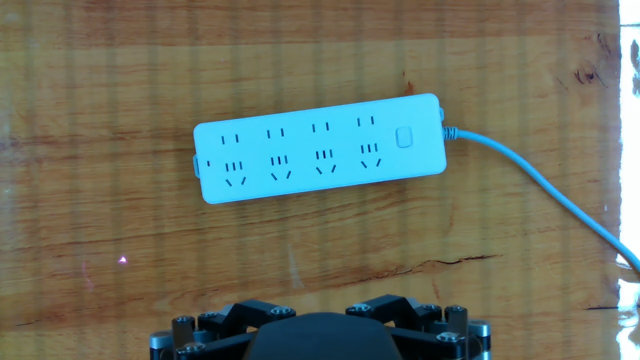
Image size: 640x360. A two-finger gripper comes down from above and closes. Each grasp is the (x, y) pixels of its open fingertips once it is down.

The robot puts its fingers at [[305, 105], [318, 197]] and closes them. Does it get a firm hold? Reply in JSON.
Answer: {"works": true}

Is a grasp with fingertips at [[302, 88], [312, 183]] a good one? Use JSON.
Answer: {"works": false, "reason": "finger_hits_object"}

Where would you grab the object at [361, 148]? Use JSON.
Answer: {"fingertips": [[311, 103], [324, 197]]}

